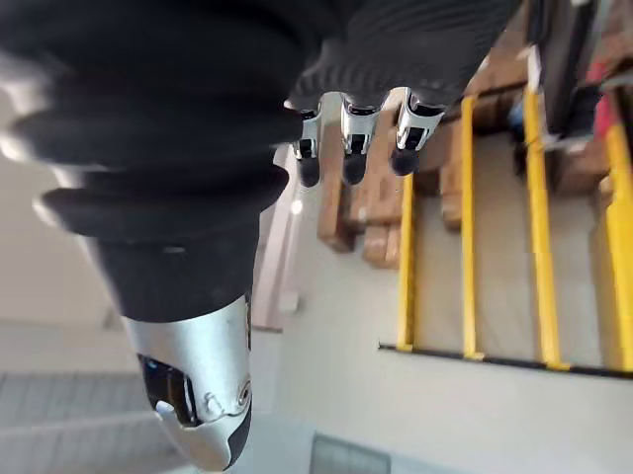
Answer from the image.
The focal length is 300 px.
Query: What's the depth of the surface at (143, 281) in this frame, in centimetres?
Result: Approx. 6.2 centimetres
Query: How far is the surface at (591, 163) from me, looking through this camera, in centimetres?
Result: Approx. 114.5 centimetres
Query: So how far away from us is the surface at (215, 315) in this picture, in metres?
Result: Approx. 0.069 metres
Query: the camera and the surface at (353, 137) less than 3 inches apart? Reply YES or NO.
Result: NO
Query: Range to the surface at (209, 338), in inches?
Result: Approx. 2.8 inches
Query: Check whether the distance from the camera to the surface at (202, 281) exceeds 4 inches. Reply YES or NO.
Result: NO
